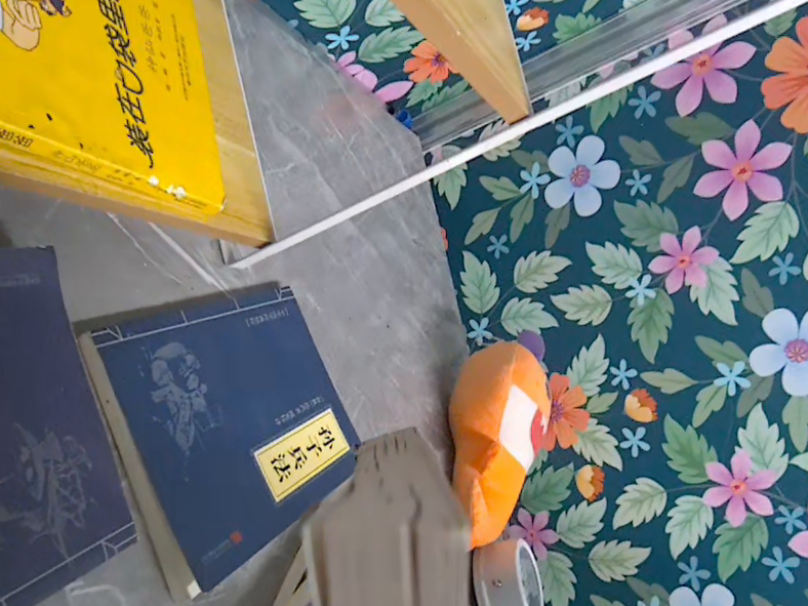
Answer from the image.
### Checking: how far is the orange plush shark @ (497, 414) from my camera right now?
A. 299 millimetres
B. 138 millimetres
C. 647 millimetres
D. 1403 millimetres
C. 647 millimetres

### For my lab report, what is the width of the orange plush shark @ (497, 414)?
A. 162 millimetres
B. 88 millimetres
B. 88 millimetres

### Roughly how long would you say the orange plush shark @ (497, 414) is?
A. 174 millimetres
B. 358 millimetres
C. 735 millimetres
A. 174 millimetres

